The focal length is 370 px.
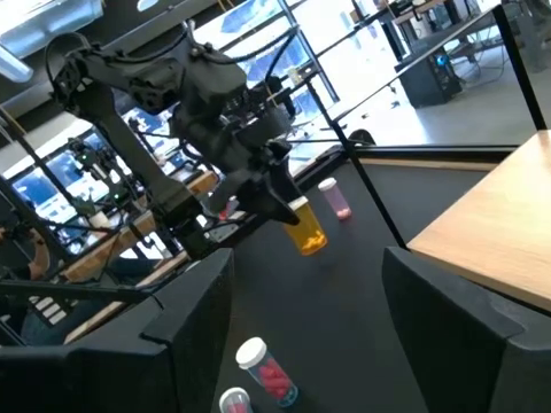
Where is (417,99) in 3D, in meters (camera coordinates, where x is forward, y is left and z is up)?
(3.527, -1.353, 1.023)

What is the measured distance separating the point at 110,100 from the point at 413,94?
3.43 metres

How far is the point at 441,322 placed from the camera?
0.248 ft

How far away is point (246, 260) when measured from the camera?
2.058 feet

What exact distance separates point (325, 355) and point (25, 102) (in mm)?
4183

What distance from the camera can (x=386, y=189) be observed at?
56.3cm

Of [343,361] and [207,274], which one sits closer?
[207,274]

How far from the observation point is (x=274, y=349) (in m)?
0.38

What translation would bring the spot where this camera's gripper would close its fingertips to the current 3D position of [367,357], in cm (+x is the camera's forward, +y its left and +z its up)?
(19.9, -6.5, -10.7)

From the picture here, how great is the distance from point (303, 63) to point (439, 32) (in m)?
1.29

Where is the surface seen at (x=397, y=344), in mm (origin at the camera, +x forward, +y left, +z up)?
(304, -100, -113)

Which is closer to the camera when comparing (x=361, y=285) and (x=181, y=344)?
(x=181, y=344)

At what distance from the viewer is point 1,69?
3.37m

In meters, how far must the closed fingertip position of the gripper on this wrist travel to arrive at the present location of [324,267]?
0.37

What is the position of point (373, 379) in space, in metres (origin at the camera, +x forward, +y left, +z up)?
(0.287, -0.076, -0.134)

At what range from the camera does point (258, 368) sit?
307mm

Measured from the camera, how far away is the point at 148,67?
45.7cm

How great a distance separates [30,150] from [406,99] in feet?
11.67

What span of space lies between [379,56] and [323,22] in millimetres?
630

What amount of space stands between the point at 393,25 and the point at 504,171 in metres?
3.61

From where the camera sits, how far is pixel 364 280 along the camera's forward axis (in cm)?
40.0

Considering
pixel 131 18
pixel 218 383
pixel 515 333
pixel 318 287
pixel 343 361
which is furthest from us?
pixel 131 18

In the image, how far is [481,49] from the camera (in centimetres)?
332.1

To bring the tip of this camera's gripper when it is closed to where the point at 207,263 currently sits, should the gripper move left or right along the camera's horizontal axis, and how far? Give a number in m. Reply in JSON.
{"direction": "left", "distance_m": 0.029}

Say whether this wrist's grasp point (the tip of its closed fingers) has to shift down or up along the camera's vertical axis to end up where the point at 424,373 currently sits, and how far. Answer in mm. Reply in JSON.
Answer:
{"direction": "down", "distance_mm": 19}

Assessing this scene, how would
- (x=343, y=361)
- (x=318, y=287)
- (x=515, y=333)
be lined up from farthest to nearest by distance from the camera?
(x=318, y=287), (x=343, y=361), (x=515, y=333)

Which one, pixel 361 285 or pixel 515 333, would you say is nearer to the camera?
pixel 515 333
